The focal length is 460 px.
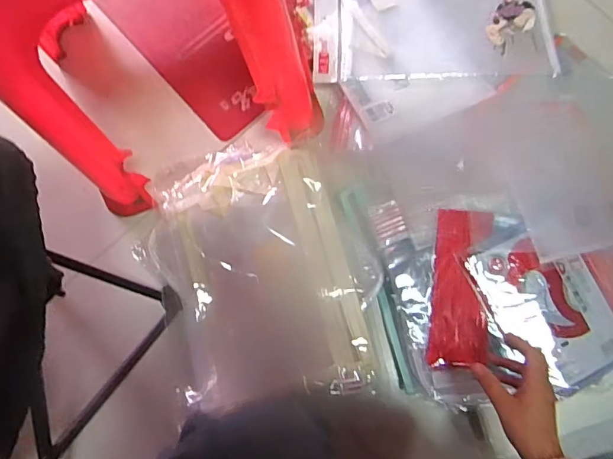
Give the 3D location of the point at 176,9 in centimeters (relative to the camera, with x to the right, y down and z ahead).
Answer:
(-24.2, -40.7, 85.8)

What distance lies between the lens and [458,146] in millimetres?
712

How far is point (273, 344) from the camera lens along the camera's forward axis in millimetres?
703

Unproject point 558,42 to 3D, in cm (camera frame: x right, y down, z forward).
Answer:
(43.6, -32.2, 80.0)

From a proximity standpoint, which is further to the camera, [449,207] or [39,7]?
[449,207]

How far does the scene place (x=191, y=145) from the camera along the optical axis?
0.800 meters

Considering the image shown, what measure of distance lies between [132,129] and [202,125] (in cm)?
12.5

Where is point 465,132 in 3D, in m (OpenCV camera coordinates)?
(0.246, -0.151, 0.718)

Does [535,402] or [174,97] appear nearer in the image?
[535,402]

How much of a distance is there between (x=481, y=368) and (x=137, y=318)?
1.734ft

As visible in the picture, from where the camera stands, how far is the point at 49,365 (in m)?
0.752

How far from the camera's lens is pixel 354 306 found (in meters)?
0.705

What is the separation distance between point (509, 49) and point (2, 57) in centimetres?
71.4

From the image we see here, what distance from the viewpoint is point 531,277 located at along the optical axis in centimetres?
66.3

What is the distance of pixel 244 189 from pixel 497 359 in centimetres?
43.2

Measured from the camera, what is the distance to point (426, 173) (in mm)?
706

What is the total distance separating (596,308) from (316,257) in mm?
410

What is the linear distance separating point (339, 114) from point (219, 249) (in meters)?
0.297

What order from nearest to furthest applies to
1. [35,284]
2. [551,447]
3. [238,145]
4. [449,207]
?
[35,284] → [551,447] → [449,207] → [238,145]

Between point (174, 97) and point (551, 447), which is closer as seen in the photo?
point (551, 447)

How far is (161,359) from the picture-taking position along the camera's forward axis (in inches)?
31.00

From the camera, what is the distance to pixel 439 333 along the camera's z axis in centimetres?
66.3

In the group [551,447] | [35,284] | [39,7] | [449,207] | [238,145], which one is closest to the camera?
[35,284]
